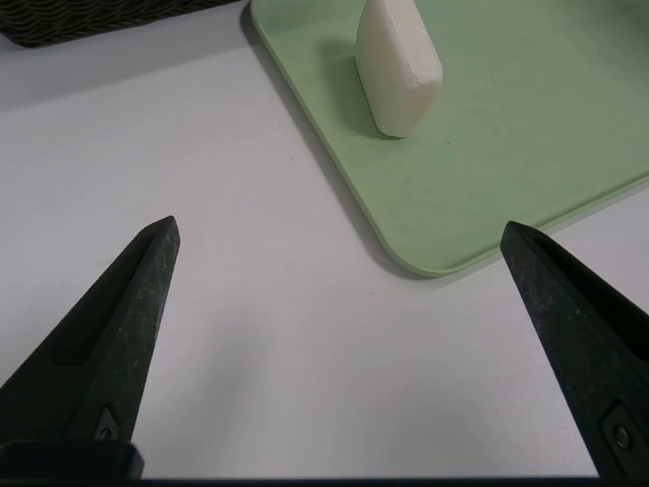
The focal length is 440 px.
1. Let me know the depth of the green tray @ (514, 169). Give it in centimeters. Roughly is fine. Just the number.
31
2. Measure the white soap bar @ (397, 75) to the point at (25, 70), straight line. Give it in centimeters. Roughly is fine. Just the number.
26
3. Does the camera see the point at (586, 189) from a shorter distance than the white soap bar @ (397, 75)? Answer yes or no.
No
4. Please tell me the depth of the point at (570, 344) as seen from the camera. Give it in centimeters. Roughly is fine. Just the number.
9
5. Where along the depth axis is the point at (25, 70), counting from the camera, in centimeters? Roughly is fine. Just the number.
29
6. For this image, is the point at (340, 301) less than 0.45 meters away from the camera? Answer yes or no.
Yes
